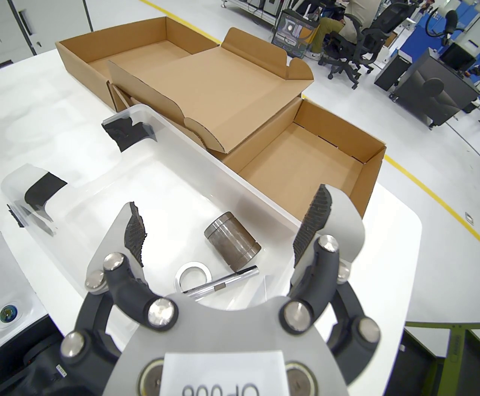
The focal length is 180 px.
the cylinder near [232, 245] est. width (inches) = 2.0
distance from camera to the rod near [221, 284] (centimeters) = 24.6
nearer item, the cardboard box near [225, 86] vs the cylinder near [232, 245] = cylinder
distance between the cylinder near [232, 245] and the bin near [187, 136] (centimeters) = 16.3
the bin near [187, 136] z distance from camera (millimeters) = 251
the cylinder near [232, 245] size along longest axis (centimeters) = 7.2
